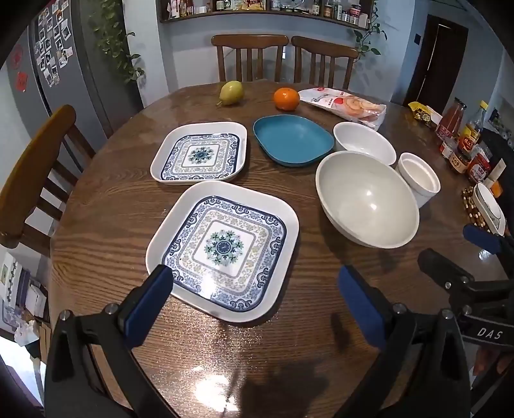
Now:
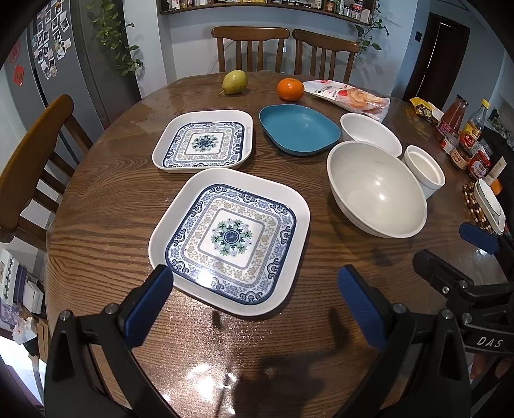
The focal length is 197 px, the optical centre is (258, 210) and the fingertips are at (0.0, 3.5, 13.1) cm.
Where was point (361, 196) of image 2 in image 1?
[351, 207]
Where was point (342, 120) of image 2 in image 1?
[336, 130]
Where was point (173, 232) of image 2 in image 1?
[169, 242]
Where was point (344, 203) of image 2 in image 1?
[331, 215]
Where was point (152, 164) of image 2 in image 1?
[151, 176]
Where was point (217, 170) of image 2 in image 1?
[211, 183]
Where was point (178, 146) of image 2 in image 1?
[175, 159]
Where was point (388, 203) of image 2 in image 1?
[379, 213]
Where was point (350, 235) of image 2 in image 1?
[341, 245]
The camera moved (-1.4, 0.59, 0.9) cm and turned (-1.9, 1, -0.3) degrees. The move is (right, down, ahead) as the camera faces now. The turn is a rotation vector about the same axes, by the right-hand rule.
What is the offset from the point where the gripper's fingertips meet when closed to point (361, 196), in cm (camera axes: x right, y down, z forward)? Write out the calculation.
Same point in image 1: (351, 207)
Lens distortion: too large to triangulate
Estimated depth ≈ 23.9 cm
Right of the camera ≈ 13.9 cm
Down from the camera ≈ -1.9 cm
Offset = (right, down, depth) - fingertips = (13.9, -1.9, 23.9) - (0.0, 3.5, 13.1) = (13.9, -5.4, 10.8) cm
If I closed now, would that point be between the fingertips? no
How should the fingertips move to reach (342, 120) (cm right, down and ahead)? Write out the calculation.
Same point in image 1: (336, 130)
Lens distortion: too large to triangulate
Estimated depth ≈ 27.4 cm
Right of the camera ≈ 13.7 cm
Down from the camera ≈ -14.5 cm
Offset = (right, down, depth) - fingertips = (13.7, -14.5, 27.4) - (0.0, 3.5, 13.1) = (13.7, -18.0, 14.3) cm
If I closed now, would that point be between the fingertips? no
